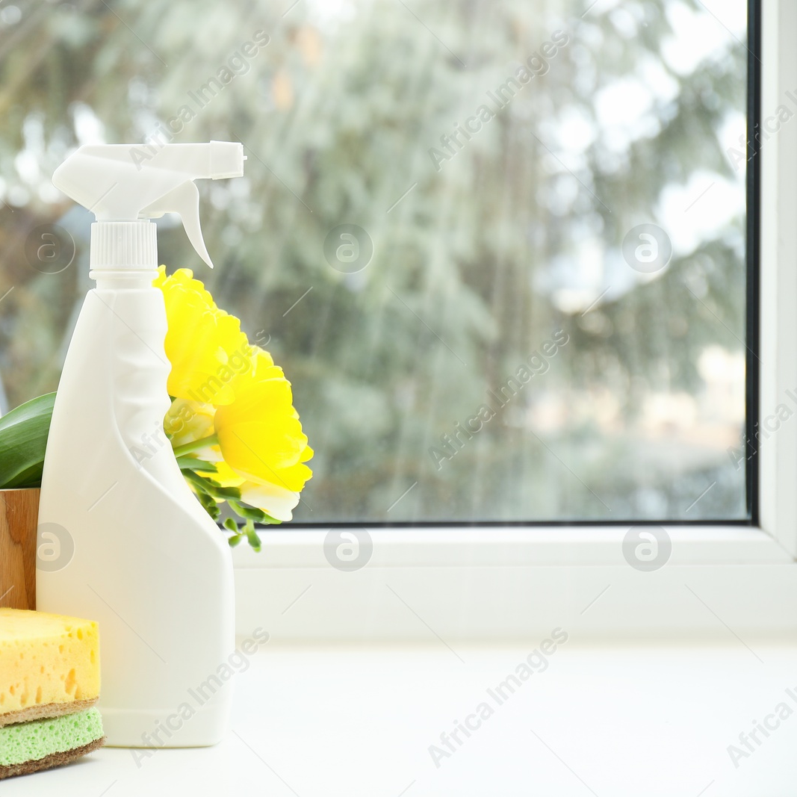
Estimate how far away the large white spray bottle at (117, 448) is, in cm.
133.8
